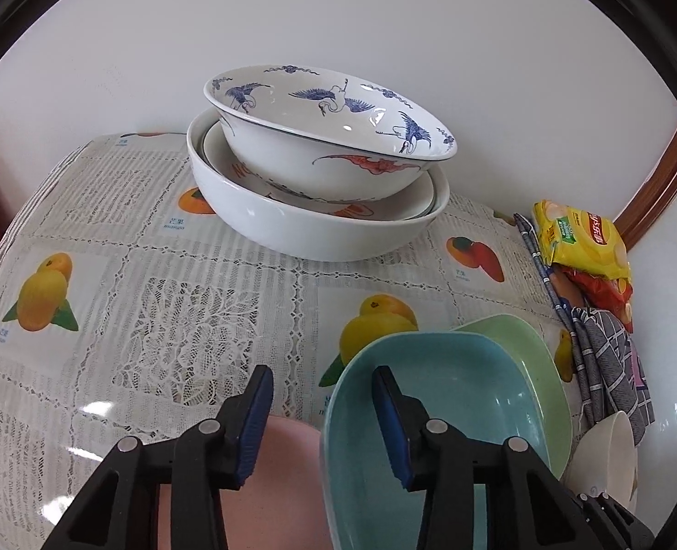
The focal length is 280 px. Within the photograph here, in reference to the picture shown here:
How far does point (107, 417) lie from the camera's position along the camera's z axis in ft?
0.322

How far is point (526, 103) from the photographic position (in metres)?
0.259

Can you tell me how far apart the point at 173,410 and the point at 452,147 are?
22.9 centimetres

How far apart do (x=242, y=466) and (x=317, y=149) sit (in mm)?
133

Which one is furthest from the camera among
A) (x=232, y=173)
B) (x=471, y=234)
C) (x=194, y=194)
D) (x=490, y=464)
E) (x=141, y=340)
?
(x=471, y=234)

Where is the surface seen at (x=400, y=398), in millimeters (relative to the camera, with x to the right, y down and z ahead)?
(23, 44, 93)

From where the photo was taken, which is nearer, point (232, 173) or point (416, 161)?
point (416, 161)

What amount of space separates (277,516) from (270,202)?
15.1 cm

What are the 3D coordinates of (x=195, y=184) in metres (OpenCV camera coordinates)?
(-0.124, -0.083, 0.218)

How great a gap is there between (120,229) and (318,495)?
223 mm

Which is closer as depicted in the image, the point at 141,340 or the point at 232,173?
the point at 141,340

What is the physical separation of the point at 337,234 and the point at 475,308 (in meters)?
0.153

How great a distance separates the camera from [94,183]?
186 mm

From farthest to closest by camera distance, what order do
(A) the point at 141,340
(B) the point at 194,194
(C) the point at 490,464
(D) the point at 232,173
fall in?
(B) the point at 194,194 > (D) the point at 232,173 > (A) the point at 141,340 > (C) the point at 490,464

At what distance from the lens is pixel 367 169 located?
0.455 feet

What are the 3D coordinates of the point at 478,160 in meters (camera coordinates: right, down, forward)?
(0.191, -0.160, 0.331)

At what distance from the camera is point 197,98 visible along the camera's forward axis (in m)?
0.240

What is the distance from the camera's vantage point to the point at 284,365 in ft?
0.491

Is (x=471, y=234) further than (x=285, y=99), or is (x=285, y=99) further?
(x=471, y=234)

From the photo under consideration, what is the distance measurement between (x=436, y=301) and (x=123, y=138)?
0.377 m

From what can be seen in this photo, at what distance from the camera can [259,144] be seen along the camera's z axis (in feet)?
0.443

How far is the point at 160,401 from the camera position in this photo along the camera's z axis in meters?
0.116

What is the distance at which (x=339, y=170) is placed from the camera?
13.8 centimetres
